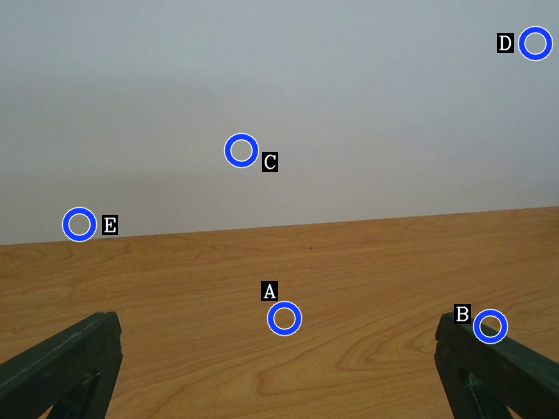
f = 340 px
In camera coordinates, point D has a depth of 39.3 centimeters.
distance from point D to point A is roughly 43.3 centimeters
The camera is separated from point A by 39.5 centimeters.
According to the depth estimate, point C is 38.5 centimeters from the camera.
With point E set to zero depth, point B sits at 6.1 centimeters.
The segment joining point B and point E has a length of 53.8 centimeters.
